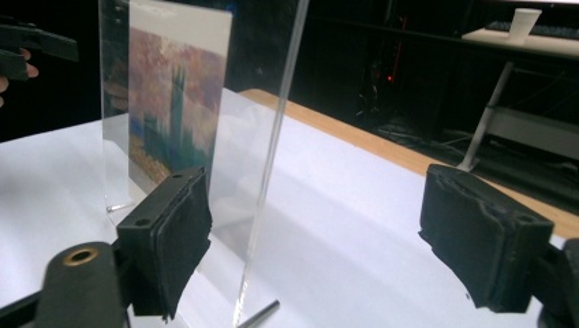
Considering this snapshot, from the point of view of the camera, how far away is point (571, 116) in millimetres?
1526

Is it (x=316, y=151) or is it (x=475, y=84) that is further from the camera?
(x=475, y=84)

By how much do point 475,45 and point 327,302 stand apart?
1020 mm

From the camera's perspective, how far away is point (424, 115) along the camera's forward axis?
1.79m

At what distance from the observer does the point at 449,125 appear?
6.191ft

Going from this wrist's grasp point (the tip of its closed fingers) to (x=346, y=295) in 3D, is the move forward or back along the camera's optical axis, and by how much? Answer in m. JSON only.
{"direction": "forward", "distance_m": 0.174}

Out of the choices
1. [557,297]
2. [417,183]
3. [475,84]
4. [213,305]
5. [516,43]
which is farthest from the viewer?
[475,84]

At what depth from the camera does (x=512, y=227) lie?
62 mm

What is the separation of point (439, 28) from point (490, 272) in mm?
1823

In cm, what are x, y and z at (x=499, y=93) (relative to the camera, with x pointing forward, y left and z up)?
(140.7, -100.4, 33.5)

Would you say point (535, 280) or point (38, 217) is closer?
point (535, 280)

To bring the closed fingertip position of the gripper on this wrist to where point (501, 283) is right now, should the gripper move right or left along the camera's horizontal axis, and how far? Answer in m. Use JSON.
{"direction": "right", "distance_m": 0.038}

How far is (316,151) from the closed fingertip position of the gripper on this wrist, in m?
0.40

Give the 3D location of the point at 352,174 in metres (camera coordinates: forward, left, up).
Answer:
(0.457, -0.098, -0.016)

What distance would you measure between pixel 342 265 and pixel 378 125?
1.87 meters

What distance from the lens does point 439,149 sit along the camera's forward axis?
1.85m

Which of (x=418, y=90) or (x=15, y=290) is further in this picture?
(x=418, y=90)

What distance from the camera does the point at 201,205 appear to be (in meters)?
0.09

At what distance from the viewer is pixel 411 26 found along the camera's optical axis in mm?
1782

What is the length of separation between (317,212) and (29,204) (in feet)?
1.19

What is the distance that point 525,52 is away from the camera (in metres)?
0.90

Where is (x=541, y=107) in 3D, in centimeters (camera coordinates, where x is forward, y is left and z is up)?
(158.6, -135.9, 30.4)

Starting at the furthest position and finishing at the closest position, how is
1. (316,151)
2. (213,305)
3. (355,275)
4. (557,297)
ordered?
(316,151), (355,275), (213,305), (557,297)

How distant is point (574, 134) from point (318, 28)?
133.7 cm

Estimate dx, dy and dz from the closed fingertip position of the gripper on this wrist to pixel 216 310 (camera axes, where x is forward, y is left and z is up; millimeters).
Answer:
(156, 75, -127)

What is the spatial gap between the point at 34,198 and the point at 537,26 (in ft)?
5.39

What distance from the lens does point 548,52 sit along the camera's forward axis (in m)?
0.90
